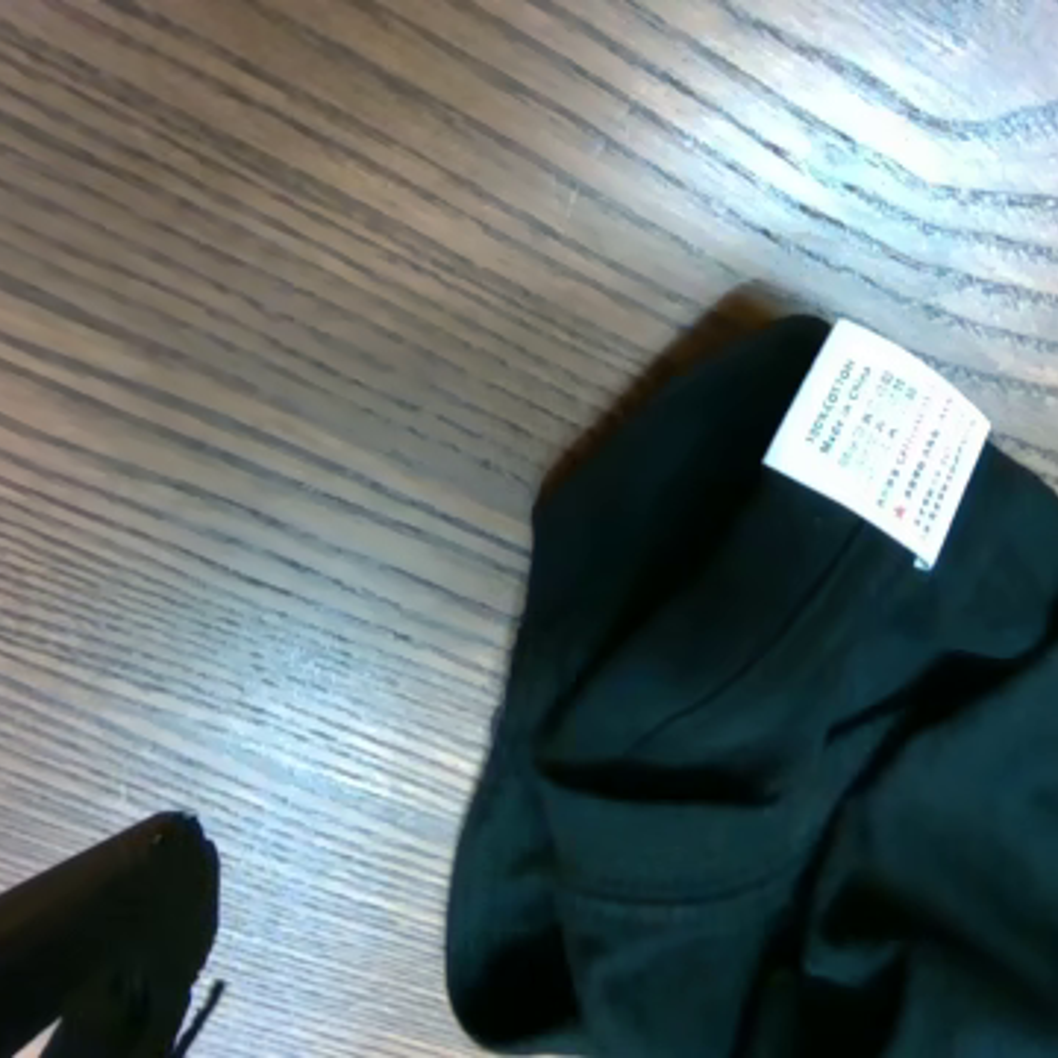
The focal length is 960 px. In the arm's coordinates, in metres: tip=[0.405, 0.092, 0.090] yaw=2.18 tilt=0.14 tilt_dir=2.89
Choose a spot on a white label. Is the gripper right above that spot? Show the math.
White label: at (880, 442)
Spot straight below the gripper: (619, 535)
Error right in the image ≈ 0.046 m
Error up in the image ≈ 0.020 m
Image right, in the arm's axes = (cos(yaw), sin(yaw)) = (cos(2.18), sin(2.18)) = (-0.572, 0.820)
Image up, in the arm's axes = (-sin(yaw), cos(yaw)) = (-0.820, -0.572)
Move = error right × image right + error up × image up = 0.046 × (-0.572, 0.820) + 0.020 × (-0.820, -0.572) = (-0.043, 0.026) m
Goal = tip + move = (0.405, 0.092) + (-0.043, 0.026) = (0.362, 0.118) m
Distance to move = √((-0.043)² + 0.026²) = 0.050 m
Lined up (within 0.02 m)? 0.050 ≥ 0.02, so no
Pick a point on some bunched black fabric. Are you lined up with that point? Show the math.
Bunched black fabric: at (965, 768)
Spot straight below the gripper: (619, 535)
Error right in the image ≈ 0.072 m
Error up in the image ≈ -0.052 m
Image right, in the arm's axes = (cos(yaw), sin(yaw)) = (cos(2.18), sin(2.18)) = (-0.572, 0.820)
Image up, in the arm's axes = (-sin(yaw), cos(yaw)) = (-0.820, -0.572)
Move = error right × image right + error up × image up = 0.072 × (-0.572, 0.820) + (-0.052) × (-0.820, -0.572) = (0.001, 0.089) m
Goal = tip + move = (0.405, 0.092) + (0.001, 0.089) = (0.406, 0.181) m
Distance to move = √(0.001² + 0.089²) = 0.089 m
Lined up (within 0.02 m)? 0.089 ≥ 0.02, so no
